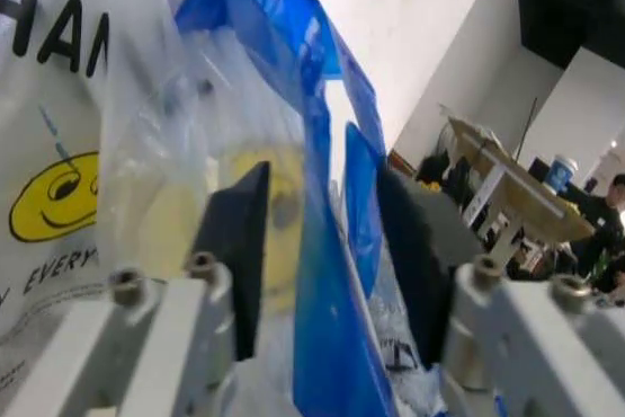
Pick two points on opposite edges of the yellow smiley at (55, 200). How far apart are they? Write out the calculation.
Physical size ≈ 5.7 cm
Edge pixels: (9, 217), (96, 186)
Apparent size = √((96 − 9)² + (217 − 186)²) = 92 px
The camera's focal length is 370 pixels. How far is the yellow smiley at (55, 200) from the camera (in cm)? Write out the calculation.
Depth = focal length × physical size ÷ apparent size = 370 × 5.7 ÷ 92 = 22.9 cm
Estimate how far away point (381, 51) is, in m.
0.485
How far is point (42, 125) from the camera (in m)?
0.202
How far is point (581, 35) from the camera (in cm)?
478.3
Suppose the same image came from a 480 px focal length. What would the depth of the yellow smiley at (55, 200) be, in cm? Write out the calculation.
Depth = focal length × physical size ÷ apparent size = 480 × 5.7 ÷ 92 = 29.7 cm
